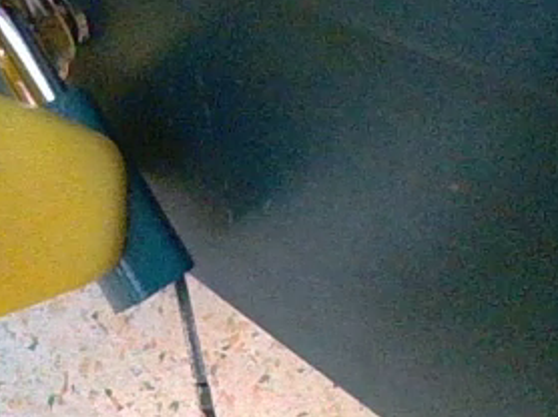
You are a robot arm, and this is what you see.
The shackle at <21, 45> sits 4.1 inches from the camera.
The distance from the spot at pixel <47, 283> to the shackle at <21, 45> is 1.4 inches.
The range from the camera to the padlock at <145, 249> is 4.1 inches.
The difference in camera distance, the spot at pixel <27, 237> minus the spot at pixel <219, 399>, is -3.3 inches.
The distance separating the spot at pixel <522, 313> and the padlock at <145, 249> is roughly 1.9 inches.
